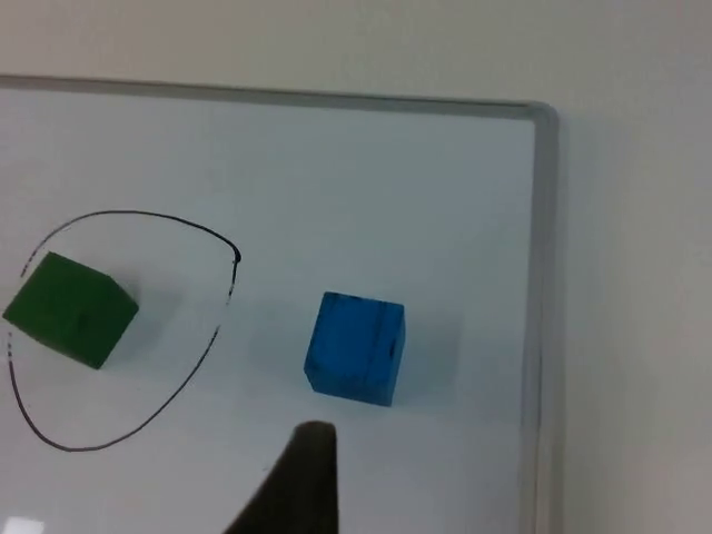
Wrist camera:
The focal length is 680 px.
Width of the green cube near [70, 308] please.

The width across the green cube near [70, 308] works out to 6.5cm.

